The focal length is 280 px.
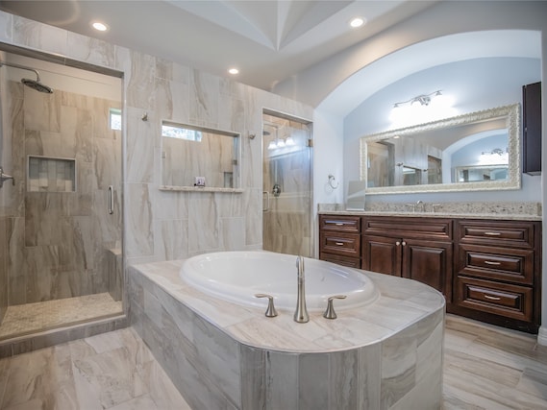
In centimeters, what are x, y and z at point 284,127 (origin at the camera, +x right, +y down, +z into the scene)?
(13, -96, 347)

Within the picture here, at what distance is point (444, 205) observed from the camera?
2.98 m

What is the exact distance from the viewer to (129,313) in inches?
85.2

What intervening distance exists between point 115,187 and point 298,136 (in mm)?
2193

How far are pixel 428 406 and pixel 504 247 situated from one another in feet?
5.12

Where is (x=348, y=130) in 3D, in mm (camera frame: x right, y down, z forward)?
(1027, -1031, 3895)

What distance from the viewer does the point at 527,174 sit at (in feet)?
8.02

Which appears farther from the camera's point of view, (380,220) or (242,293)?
(380,220)

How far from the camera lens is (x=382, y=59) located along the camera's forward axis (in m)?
2.95

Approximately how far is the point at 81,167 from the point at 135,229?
124 cm

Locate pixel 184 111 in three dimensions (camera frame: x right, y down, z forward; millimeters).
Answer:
(-808, -839, 2504)

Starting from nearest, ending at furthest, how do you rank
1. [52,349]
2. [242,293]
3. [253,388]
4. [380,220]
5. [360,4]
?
[253,388]
[242,293]
[52,349]
[360,4]
[380,220]

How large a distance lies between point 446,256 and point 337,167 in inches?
70.1

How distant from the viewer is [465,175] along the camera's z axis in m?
2.87

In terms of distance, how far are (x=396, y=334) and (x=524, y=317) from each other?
177 centimetres

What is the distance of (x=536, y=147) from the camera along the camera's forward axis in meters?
2.14

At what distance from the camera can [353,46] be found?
10.4 feet

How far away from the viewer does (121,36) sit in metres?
2.85

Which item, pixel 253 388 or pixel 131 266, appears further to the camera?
pixel 131 266

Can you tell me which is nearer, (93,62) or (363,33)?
(93,62)

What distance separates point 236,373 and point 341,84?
3198mm

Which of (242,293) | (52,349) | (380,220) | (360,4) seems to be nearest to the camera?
(242,293)

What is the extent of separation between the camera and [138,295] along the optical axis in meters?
1.99
